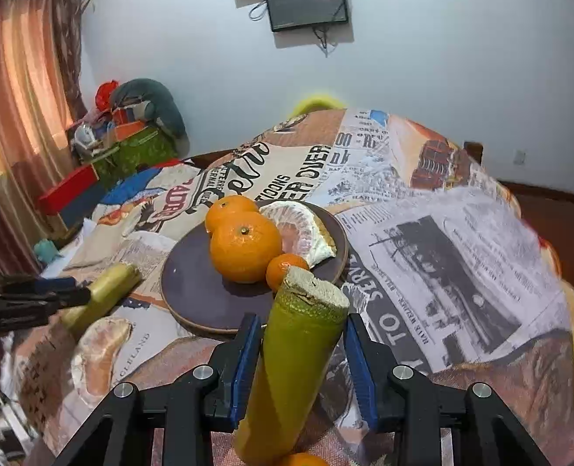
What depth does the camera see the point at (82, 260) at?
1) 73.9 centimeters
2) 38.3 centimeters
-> 2
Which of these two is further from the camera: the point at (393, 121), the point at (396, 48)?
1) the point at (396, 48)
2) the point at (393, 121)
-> 1
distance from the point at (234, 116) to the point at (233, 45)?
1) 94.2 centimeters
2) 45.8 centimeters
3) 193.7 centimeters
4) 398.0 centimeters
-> 2
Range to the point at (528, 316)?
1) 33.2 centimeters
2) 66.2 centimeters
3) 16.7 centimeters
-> 3
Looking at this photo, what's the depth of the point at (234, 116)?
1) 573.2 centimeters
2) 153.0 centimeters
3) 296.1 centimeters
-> 2
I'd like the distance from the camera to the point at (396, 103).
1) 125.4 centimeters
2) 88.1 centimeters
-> 1
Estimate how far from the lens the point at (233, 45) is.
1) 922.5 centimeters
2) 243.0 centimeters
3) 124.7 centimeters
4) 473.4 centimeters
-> 3
